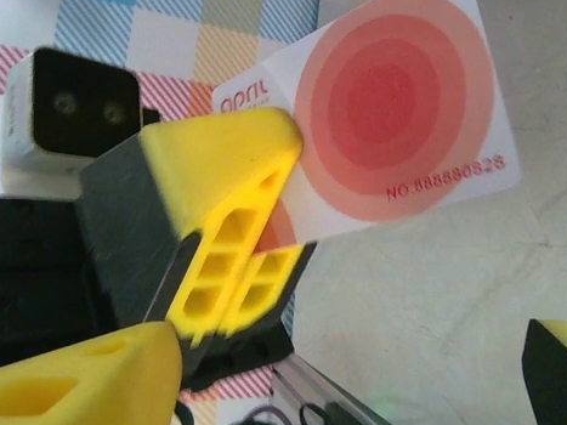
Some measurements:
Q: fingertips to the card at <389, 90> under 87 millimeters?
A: yes
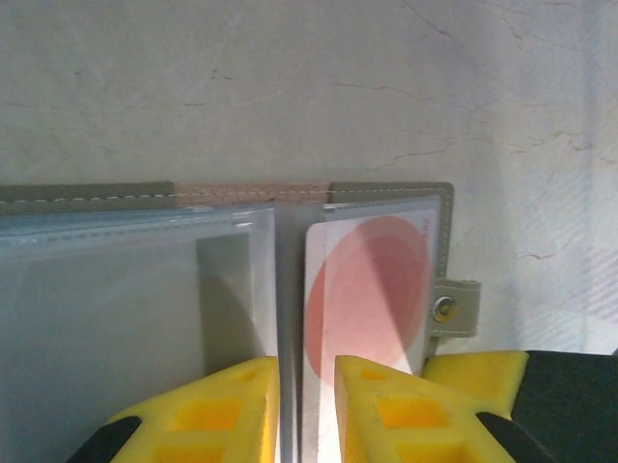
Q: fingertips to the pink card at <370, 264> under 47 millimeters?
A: yes
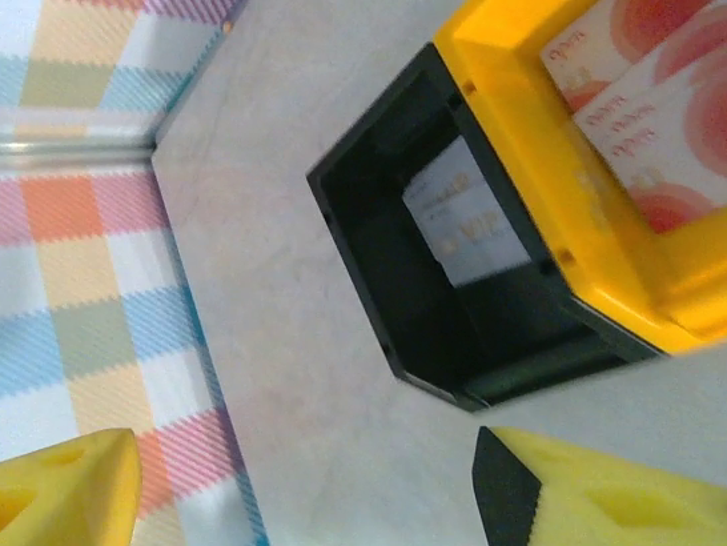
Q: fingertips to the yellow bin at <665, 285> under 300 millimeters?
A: yes
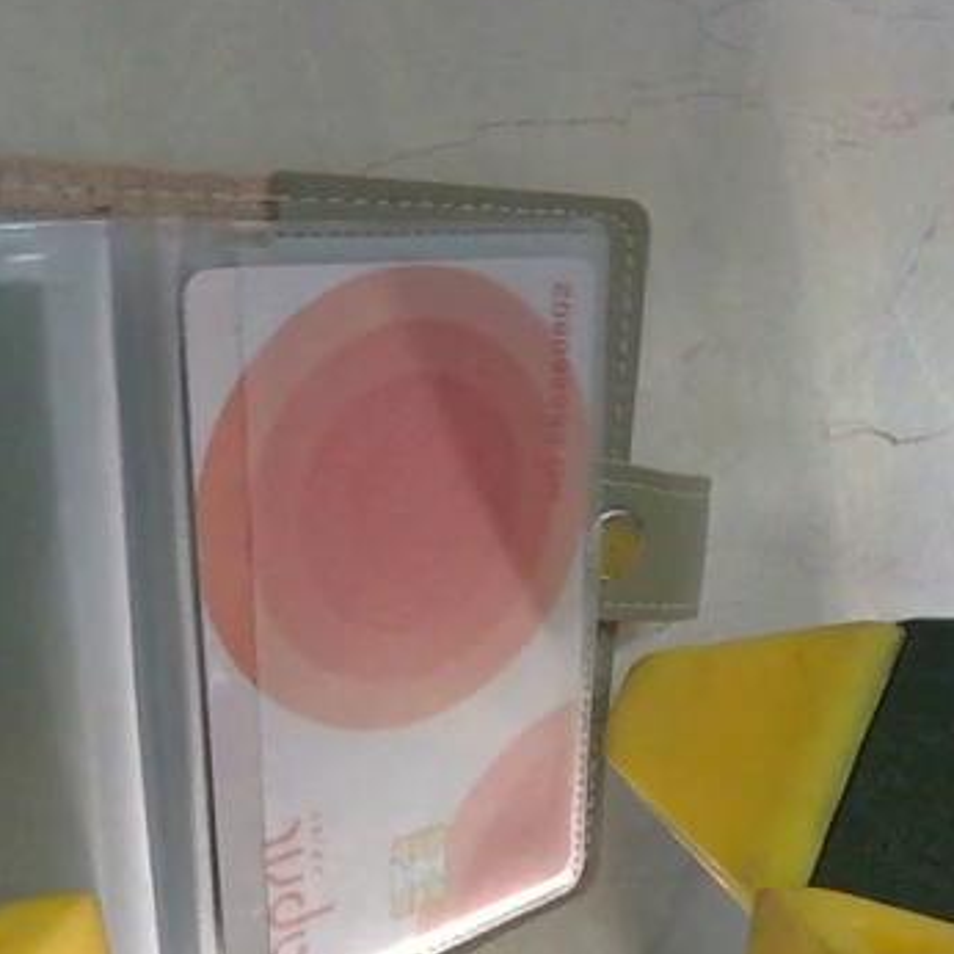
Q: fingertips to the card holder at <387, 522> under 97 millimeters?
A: yes
